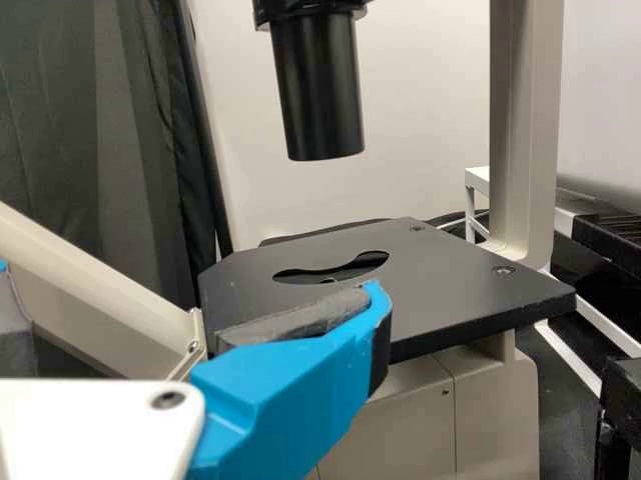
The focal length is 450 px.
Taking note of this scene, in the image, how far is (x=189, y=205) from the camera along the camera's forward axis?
2.799 feet

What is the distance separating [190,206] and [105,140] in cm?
19.6

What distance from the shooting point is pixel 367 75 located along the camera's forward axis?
85.0cm

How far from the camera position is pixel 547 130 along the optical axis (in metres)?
0.270

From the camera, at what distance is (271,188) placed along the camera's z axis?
0.906 metres

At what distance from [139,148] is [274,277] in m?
0.547

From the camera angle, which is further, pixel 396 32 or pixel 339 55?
pixel 396 32

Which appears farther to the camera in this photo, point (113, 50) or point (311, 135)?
point (113, 50)

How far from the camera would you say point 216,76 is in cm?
83.9

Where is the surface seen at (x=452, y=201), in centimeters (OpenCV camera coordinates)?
(27.7, -7.2, 92.6)

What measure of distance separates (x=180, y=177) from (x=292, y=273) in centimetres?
60.3

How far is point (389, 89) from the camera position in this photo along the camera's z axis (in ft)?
2.818

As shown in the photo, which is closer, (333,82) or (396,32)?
(333,82)

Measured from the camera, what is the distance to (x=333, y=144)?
0.232 metres

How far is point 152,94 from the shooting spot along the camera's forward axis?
741 millimetres

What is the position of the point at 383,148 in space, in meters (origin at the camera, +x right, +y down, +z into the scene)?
(0.130, -0.174, 0.889)

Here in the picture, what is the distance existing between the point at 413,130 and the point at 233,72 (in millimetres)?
357

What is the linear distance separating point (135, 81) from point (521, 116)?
2.068ft

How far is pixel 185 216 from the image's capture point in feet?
2.822

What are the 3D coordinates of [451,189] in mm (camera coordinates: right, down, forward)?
(272, -96, 918)

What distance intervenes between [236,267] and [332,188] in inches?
24.18
